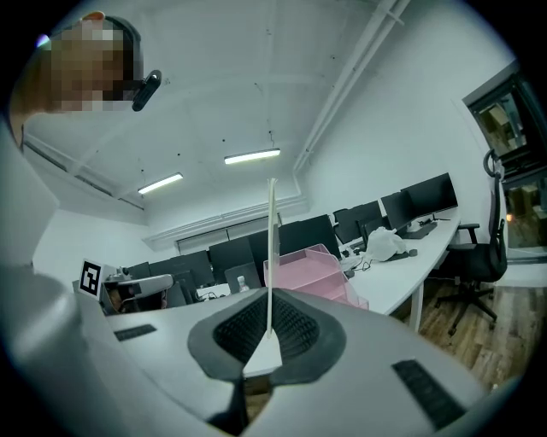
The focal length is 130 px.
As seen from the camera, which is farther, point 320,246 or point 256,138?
point 256,138

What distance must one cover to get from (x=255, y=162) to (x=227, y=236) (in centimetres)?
234.6

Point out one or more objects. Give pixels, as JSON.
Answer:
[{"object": "notebook", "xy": [272, 248]}]

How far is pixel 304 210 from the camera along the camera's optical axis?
4.119m

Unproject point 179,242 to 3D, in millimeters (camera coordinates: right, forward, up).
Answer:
(-2923, 3479, -706)

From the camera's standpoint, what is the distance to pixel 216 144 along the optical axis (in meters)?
2.460

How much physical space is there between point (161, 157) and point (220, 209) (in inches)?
77.56

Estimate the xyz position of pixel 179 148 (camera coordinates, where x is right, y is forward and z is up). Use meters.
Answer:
(-1.949, 2.128, 1.506)

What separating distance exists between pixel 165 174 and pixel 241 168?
6.767 ft

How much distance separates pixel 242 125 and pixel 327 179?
2272mm

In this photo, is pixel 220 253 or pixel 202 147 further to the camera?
pixel 202 147

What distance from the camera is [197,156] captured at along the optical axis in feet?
8.359

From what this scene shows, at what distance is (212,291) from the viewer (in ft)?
3.774

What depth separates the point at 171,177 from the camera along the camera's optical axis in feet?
6.916

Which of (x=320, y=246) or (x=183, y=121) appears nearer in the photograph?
(x=320, y=246)

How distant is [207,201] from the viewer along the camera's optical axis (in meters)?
3.465

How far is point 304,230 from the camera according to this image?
0.768m

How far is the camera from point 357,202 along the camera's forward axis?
223.1 cm
